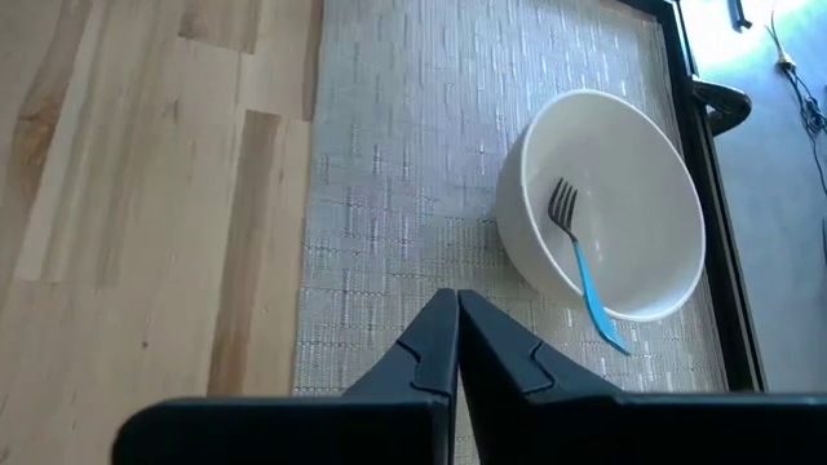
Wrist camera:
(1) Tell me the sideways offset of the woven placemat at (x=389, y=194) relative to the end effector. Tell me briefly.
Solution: 31 millimetres left, roughly.
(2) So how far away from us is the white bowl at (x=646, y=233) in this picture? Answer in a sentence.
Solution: I'd say 306 millimetres.
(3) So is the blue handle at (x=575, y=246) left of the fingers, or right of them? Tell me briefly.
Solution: Right, judging by the image.
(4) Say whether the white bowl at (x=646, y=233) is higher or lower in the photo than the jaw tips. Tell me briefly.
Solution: In the photo, the white bowl at (x=646, y=233) appears higher than the jaw tips.
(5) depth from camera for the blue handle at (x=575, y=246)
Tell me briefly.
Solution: 276 millimetres from the camera.
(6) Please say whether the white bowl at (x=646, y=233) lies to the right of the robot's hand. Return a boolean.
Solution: true
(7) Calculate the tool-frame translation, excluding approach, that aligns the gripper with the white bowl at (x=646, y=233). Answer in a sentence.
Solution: To line the gripper up with the white bowl at (x=646, y=233) in its own frame, it should move 154 millimetres right and 51 millimetres down.
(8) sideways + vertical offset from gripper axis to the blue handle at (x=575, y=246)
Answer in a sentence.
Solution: The gripper should go 91 millimetres right and 48 millimetres down.
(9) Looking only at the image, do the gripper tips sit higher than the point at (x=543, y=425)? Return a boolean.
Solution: True.
